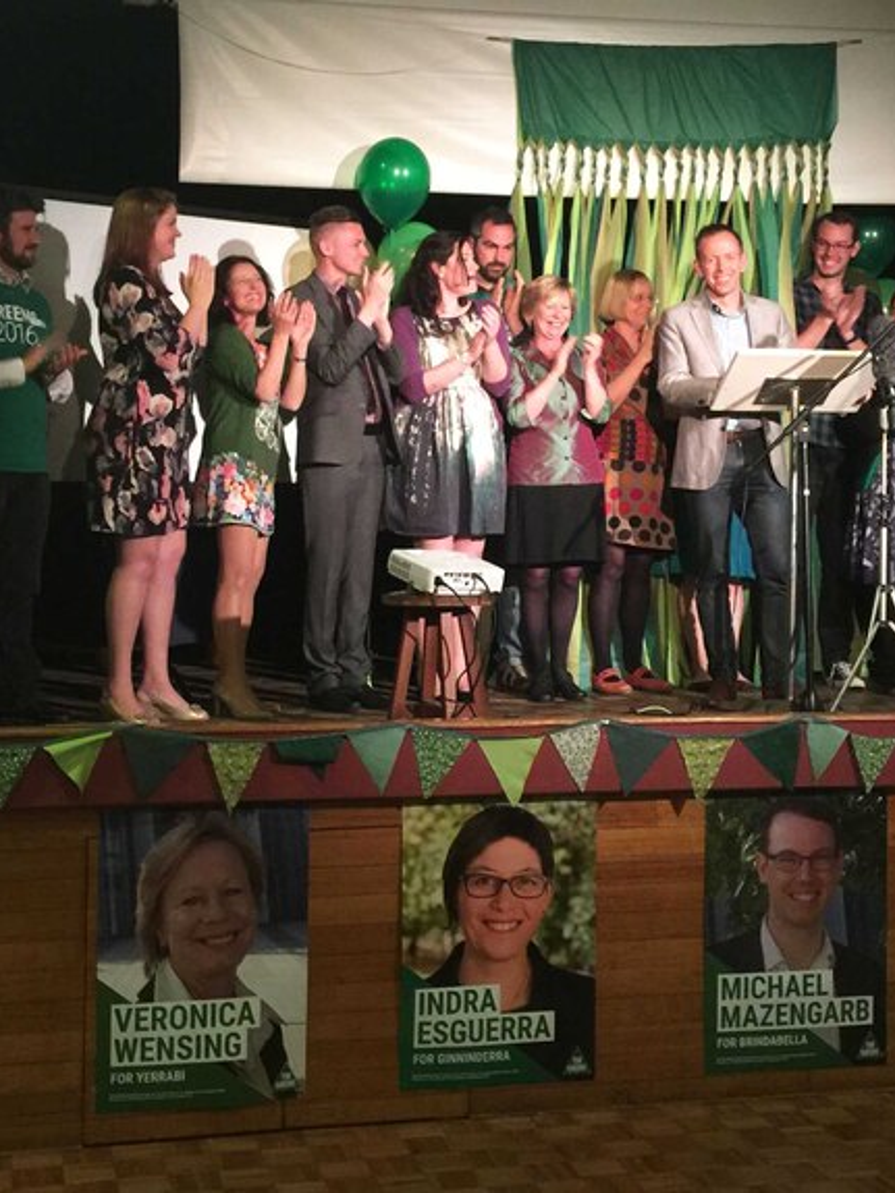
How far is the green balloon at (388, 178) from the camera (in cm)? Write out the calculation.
Edges: (390, 137), (390, 231)
Real size ≈ 31.8 cm
Size in pixels = 231 − 137 = 94 px
Focal length ≈ 2000 px
Depth = focal length × real size / size in pixels = 2000 × 31.8 / 94 = 676.6 cm
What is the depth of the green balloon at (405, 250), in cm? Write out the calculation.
Edges: (430, 225), (394, 279)
Real size ≈ 21.8 cm
Size in pixels = √((430 − 394)² + (279 − 225)²) = 65 px
Depth = focal length × real size / size in pixels = 2000 × 21.8 / 65 = 670.8 cm
